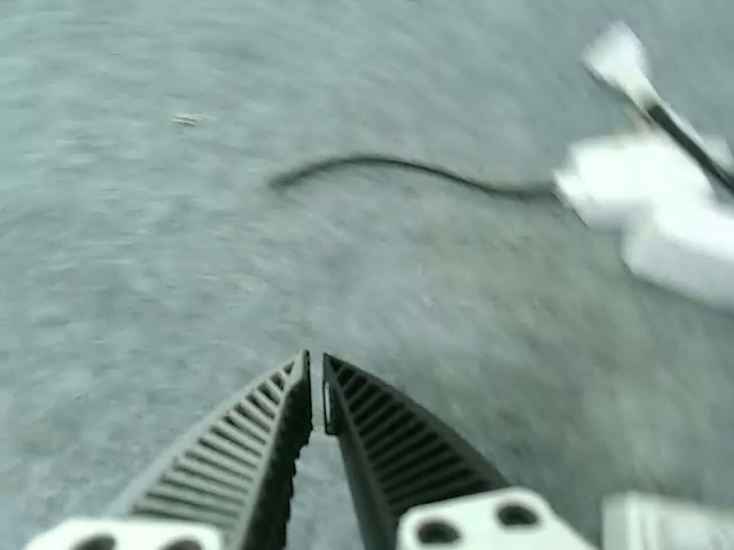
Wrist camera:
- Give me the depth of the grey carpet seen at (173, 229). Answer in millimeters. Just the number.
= 220
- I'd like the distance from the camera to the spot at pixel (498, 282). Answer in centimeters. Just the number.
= 21.4
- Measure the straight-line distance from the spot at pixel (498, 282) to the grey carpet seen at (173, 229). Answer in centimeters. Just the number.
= 13.8
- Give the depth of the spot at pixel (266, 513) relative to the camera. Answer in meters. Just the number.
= 0.084
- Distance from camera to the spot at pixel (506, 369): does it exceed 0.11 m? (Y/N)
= Y
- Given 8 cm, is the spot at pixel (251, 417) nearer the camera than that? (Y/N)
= N
